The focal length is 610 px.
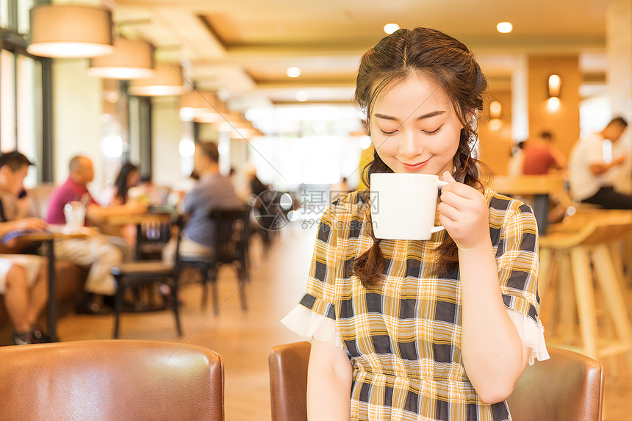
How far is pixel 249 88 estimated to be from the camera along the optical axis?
11500mm

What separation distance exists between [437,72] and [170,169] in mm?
9150

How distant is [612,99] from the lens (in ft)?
21.6

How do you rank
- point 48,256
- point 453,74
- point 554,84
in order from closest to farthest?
point 453,74 → point 48,256 → point 554,84

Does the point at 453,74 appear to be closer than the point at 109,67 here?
Yes

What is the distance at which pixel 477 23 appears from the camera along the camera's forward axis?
5.98 m

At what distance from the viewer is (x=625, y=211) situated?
11.4ft

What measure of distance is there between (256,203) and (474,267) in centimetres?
45

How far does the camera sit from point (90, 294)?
4.65 m

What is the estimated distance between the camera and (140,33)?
5340 millimetres

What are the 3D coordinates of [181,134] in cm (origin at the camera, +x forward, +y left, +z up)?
(926, 202, 115)

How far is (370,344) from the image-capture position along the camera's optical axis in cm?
90

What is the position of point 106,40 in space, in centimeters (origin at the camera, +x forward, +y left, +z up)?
(311, 106, 86)

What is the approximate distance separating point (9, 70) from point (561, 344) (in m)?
5.04

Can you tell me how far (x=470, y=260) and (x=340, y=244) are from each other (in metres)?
0.28

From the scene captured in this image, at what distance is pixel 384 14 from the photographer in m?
7.15

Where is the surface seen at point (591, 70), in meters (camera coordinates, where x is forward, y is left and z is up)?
(12.20, -5.46, 2.78)

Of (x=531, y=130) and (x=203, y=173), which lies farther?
(x=531, y=130)

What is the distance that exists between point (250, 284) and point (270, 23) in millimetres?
4097

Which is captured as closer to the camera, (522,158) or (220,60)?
(522,158)

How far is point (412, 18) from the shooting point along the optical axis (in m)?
1.12

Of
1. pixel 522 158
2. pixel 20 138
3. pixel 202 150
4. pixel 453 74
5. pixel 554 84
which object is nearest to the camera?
pixel 453 74

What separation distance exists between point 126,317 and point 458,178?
13.0ft
